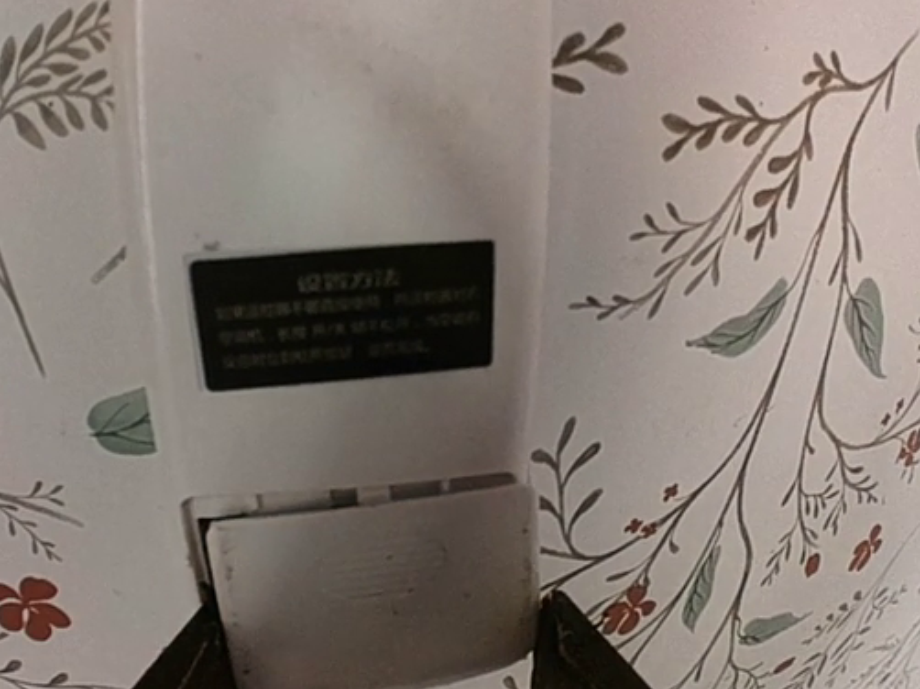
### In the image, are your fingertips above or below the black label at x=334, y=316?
In the image, the fingertips are below the black label at x=334, y=316.

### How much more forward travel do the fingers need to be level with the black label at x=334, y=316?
Roughly 5 millimetres ahead of the tips.

